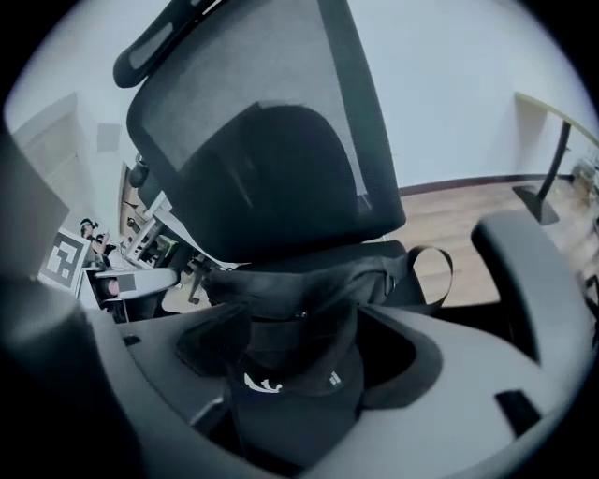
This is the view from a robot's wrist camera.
Does the point at (316, 166) lie beyond 100 mm of the camera?

yes

Does the point at (241, 202) lie beyond 100 mm of the camera?

yes

Does the point at (265, 121) lie beyond 96 mm of the camera?

yes

Does the point at (247, 139) lie beyond 70 mm of the camera?

yes

Does the point at (336, 202) lie beyond 400 mm of the camera?

no

Does the point at (202, 239) lie beyond 200 mm of the camera?

yes

Compute the norm of the vector from the point at (248, 192) to the point at (336, 202). Use millimetres. Use a full sentence.

Taking depth into account, the point at (248, 192) and the point at (336, 202) are 143 mm apart.

Tell me the distance from the camera to the point at (248, 192). Use millimetres. Use a full sentence.

The distance between the lens and the point at (248, 192) is 219 mm.

